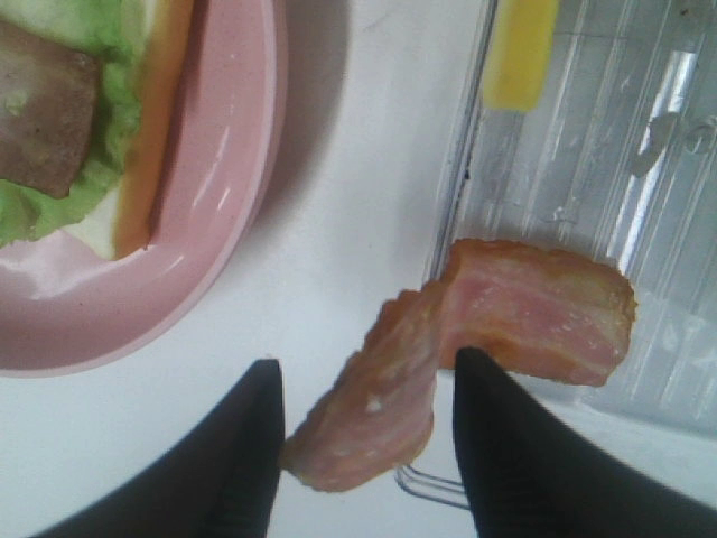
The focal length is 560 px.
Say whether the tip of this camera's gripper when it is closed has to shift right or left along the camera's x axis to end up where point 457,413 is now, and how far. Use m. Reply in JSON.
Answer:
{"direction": "right", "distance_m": 0.019}

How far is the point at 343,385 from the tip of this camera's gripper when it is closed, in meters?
0.02

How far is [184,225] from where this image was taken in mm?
185

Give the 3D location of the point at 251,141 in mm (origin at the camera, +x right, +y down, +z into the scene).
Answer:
(-30, -30, 156)

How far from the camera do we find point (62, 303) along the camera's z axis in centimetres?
20.1

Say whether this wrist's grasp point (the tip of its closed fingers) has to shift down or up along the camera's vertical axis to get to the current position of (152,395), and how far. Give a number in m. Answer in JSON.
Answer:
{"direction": "down", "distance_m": 0.025}

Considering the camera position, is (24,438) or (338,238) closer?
(338,238)

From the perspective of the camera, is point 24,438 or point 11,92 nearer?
point 11,92

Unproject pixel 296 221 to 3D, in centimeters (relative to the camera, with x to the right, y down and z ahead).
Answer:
(-2.1, -0.9, 18.4)

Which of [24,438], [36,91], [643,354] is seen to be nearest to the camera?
[36,91]

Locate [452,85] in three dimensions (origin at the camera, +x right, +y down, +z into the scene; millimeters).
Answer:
(27, -47, 164)

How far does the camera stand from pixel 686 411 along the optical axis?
0.18m

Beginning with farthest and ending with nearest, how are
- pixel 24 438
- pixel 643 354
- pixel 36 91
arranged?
pixel 24 438
pixel 643 354
pixel 36 91

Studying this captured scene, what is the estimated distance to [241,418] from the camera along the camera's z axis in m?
0.09

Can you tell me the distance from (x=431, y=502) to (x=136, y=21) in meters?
0.18

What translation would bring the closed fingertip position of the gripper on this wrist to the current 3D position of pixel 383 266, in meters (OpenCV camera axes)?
(0.008, -0.025, 0.063)

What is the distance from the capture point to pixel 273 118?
14.1cm

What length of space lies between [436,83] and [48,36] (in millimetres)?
107

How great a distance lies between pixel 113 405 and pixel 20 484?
67 millimetres

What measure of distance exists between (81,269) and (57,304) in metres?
0.02

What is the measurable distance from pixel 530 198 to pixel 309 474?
0.10 m

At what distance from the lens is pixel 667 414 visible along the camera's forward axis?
0.588 ft

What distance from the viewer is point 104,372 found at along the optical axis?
216 millimetres

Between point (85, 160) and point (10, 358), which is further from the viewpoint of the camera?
point (10, 358)

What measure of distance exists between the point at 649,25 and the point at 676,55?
1.1 centimetres

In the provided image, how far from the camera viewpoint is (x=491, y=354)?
0.584 feet

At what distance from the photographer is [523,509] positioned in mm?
77
